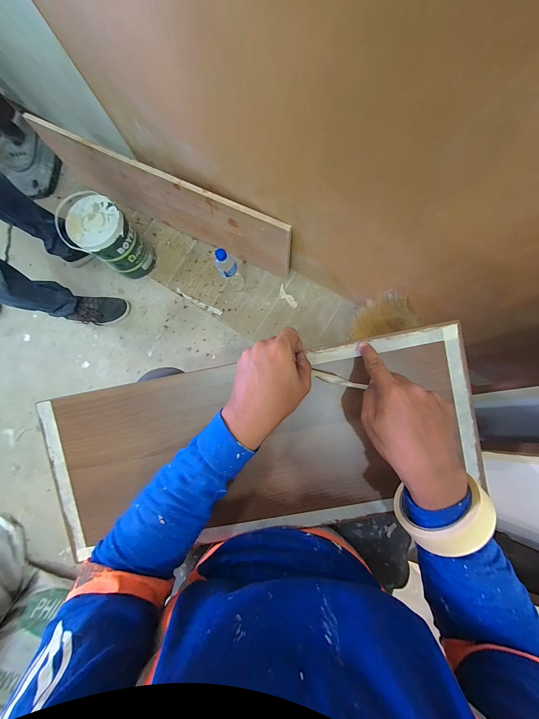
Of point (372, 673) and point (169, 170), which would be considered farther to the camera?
point (169, 170)

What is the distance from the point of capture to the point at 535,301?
45.8 cm

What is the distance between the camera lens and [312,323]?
2.755ft

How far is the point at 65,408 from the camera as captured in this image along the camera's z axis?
1.213 ft

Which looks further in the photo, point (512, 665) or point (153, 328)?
point (153, 328)

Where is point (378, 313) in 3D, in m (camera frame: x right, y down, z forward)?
(0.332, -0.140, 0.721)

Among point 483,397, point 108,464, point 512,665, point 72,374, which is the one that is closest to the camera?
point 512,665

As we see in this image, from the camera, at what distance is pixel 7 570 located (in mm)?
808

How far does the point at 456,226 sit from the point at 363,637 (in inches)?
21.49

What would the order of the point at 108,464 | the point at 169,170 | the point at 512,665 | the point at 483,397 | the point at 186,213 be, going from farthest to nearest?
1. the point at 186,213
2. the point at 169,170
3. the point at 483,397
4. the point at 108,464
5. the point at 512,665

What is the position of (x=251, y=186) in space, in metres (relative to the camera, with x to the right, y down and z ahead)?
(-0.046, -0.439, 0.599)

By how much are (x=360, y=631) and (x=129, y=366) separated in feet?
3.080

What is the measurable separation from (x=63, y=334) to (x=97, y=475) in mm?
819

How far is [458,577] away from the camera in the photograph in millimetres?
251

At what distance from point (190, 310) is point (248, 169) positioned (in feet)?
1.612

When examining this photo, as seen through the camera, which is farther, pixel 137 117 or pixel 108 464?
pixel 137 117

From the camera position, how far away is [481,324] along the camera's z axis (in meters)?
0.568

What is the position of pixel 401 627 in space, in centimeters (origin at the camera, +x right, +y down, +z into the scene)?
(12.4, 25.0, 22.1)

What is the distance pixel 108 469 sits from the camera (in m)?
0.375

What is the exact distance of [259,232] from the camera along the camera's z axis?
70.5 cm

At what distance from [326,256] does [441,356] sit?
43.7 cm

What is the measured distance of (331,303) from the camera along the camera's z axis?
0.841 meters

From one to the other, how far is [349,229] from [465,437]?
17.59 inches
